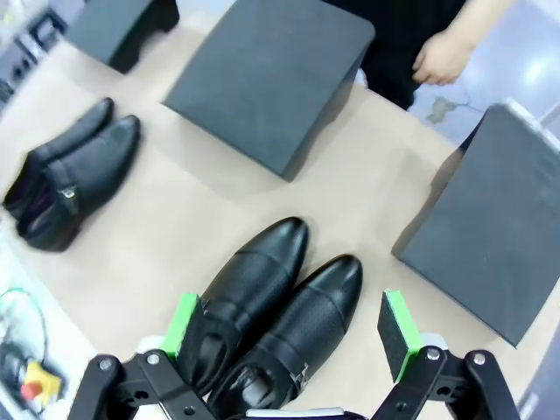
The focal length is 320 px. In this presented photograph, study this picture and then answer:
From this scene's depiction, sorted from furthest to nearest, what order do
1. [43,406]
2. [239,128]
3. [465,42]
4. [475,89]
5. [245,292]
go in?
[475,89], [43,406], [465,42], [239,128], [245,292]

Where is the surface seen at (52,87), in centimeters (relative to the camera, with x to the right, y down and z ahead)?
(-51.8, -29.3, 53.9)

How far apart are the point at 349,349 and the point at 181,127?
41.3 cm

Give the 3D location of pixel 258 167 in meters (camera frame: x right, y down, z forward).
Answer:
(-0.032, -0.070, 0.449)

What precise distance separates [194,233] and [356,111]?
303mm

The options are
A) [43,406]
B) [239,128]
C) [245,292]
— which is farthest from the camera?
[43,406]

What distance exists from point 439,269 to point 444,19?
439 millimetres

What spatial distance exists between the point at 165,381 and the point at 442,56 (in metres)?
0.585

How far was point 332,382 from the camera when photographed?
1.206ft

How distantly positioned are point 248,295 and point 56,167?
0.333 metres

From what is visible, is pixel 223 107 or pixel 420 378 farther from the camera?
pixel 223 107

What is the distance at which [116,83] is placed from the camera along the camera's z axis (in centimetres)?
51.6

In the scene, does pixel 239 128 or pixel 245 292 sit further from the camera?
pixel 239 128

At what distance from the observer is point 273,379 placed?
0.956ft

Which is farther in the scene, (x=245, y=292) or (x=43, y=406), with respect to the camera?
(x=43, y=406)

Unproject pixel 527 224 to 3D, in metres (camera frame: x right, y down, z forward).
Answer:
(0.303, 0.010, 0.306)

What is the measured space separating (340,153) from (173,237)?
0.881ft

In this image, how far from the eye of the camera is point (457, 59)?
1.471 feet

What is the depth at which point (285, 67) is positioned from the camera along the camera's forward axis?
383 mm

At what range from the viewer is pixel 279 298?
0.357 m

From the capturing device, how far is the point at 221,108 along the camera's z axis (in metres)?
0.399

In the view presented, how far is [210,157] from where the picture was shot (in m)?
0.459

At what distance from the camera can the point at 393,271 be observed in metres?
0.397
